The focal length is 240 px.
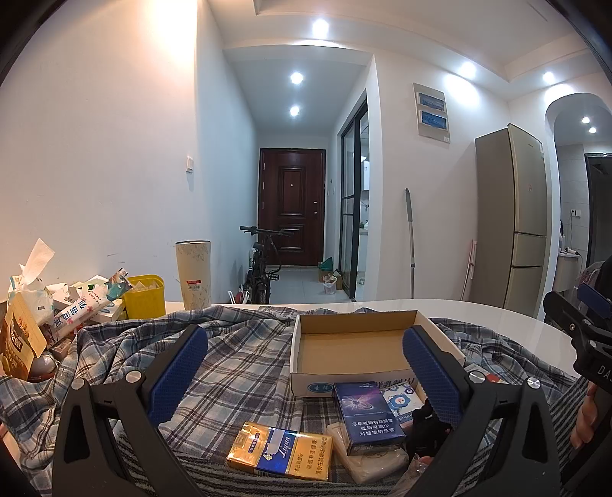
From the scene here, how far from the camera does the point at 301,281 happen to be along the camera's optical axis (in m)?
3.414

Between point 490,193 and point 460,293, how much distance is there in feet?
2.877

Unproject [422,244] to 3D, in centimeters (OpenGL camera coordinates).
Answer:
(86.7, 9.8, -159.5)

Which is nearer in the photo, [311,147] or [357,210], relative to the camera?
[357,210]

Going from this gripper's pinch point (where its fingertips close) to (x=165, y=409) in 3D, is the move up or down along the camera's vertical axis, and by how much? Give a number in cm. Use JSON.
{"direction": "down", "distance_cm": 1.9}

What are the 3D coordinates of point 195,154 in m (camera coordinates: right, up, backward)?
(-0.696, 0.655, -1.270)

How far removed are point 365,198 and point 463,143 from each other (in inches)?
50.51

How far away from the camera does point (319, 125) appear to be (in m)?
3.398

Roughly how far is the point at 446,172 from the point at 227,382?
6.335ft

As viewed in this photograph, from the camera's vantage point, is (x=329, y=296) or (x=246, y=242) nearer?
(x=329, y=296)

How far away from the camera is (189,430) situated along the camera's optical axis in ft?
0.584

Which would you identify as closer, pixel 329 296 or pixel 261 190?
pixel 329 296

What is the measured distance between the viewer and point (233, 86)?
5.854ft

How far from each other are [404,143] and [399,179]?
0.958 feet

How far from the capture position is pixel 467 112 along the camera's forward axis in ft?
4.682

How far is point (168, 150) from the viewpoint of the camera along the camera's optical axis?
0.930 metres

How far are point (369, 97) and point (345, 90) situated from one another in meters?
0.757

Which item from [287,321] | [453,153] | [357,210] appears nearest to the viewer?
[287,321]

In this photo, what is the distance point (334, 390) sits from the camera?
0.741 feet

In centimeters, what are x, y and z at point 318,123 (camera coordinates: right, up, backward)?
(20.2, 212.7, -327.6)

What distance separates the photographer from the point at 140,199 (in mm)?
766

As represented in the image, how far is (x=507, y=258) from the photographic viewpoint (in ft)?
4.135

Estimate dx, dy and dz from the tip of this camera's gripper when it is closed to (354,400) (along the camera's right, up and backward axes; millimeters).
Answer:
(49, -108, -70)

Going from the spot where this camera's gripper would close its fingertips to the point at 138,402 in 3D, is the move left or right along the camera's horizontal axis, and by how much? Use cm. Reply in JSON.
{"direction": "left", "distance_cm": 5.0}

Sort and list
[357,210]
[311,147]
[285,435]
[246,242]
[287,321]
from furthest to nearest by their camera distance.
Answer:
[311,147]
[246,242]
[357,210]
[287,321]
[285,435]

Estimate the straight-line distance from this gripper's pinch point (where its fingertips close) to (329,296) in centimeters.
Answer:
275.0

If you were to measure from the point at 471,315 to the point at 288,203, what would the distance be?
3876mm
